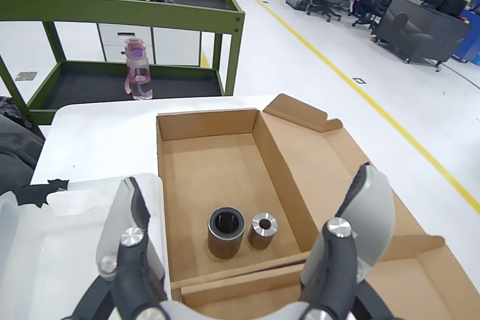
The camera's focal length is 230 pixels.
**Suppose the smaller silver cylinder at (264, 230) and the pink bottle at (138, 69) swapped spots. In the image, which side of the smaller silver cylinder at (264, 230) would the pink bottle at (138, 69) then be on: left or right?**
right

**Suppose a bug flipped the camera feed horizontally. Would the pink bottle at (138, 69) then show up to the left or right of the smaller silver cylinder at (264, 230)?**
right

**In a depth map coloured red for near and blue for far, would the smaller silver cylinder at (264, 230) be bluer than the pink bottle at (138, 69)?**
no

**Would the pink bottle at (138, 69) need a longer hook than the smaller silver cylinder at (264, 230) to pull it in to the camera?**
yes

